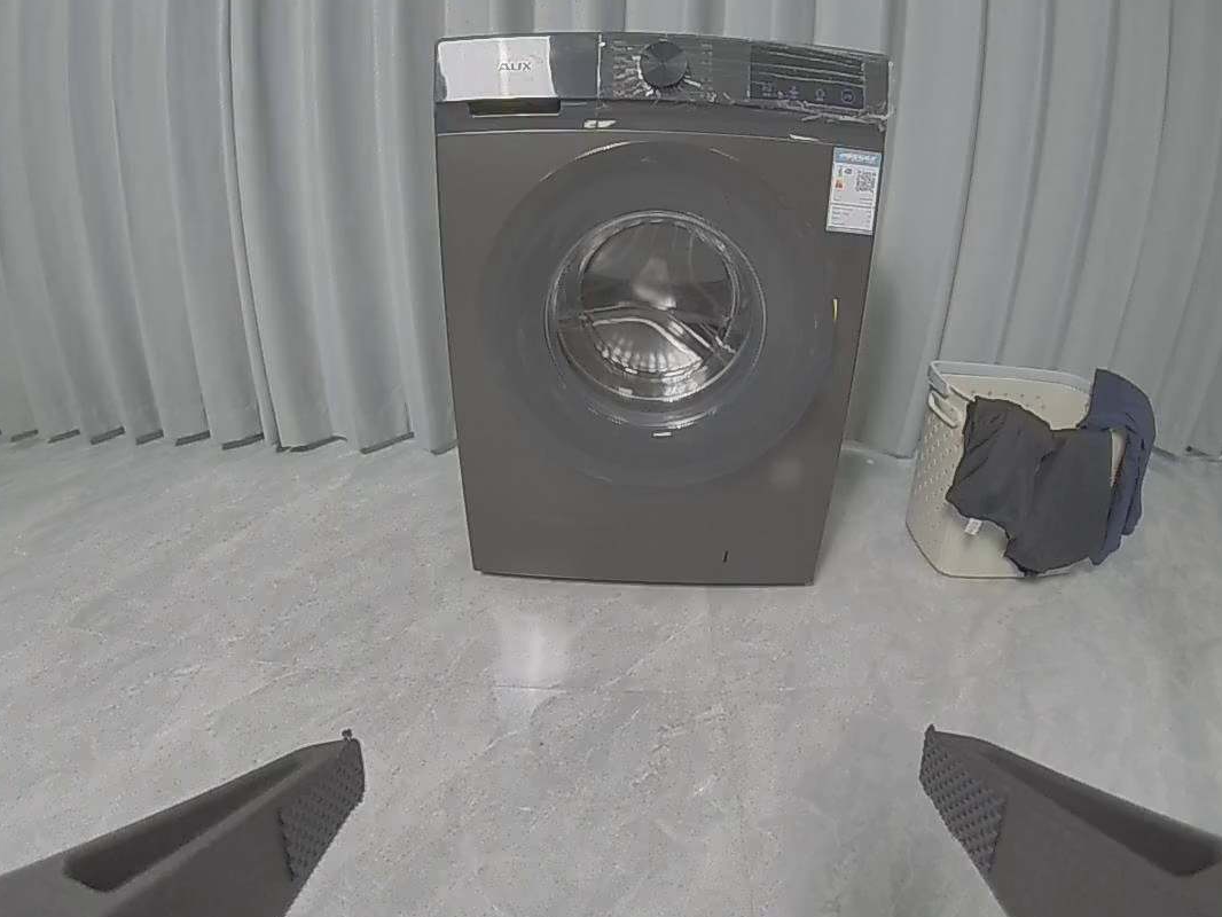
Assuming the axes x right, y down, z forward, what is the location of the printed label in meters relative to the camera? (0.297, -0.364, 0.712)
